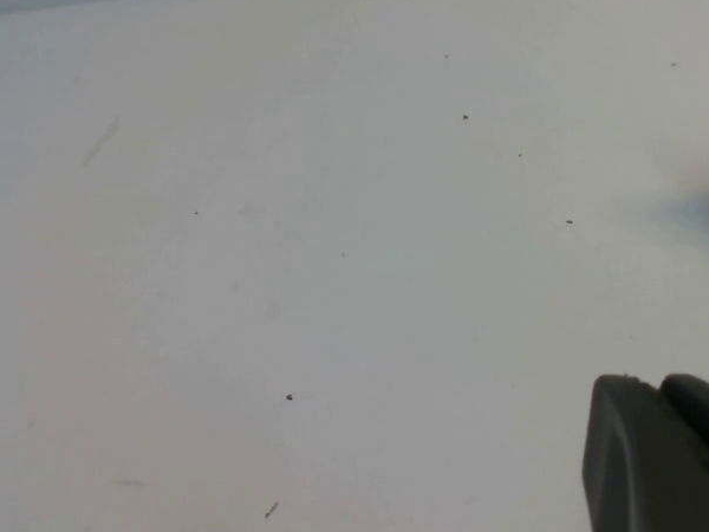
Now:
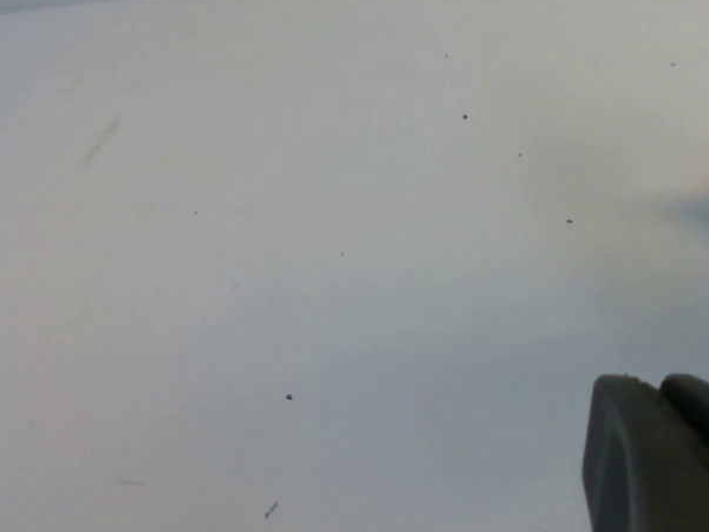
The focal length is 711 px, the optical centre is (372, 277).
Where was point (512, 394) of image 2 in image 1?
[511, 395]
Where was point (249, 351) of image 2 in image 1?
[250, 352]
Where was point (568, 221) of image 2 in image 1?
[568, 222]
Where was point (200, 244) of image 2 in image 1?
[200, 244]
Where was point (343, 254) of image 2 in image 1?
[343, 255]
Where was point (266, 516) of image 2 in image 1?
[266, 516]
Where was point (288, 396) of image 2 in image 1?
[288, 396]
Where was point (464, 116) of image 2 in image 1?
[465, 117]
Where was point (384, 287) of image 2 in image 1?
[384, 288]
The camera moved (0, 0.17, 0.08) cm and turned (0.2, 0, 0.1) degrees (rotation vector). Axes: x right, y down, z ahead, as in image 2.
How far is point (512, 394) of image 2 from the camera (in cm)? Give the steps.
In image 1: (511, 395)
Lens distortion: small
With the camera's turn undone = (511, 395) rotated by (-0.2, 0, -0.1) degrees = (511, 397)
Shift in y = 397 - 394 = 3 px, too small to triangulate
Depth ~ 26.5 cm
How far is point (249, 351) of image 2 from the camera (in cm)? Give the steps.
In image 1: (250, 352)
Lens distortion: small
With the camera's turn undone = (250, 352) rotated by (-0.2, 0, -0.1) degrees = (250, 355)
Shift in y = 355 - 351 = 4 px, too small to triangulate
Depth ~ 30.0 cm
